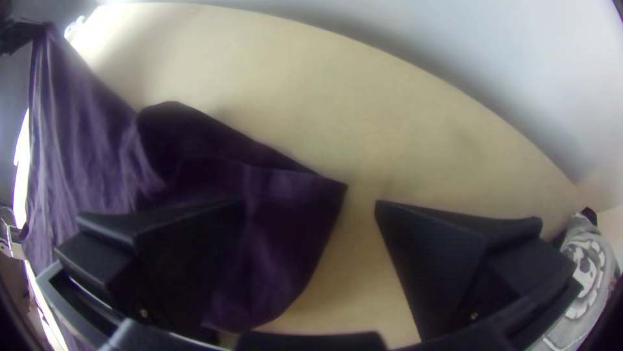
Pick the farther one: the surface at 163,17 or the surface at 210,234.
the surface at 163,17
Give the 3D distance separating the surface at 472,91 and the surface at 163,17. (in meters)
0.429 m
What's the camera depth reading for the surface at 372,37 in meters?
0.269 m
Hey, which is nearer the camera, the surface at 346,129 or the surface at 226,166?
the surface at 226,166
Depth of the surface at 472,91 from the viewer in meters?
0.250 m
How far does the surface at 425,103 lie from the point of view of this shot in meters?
0.142 m
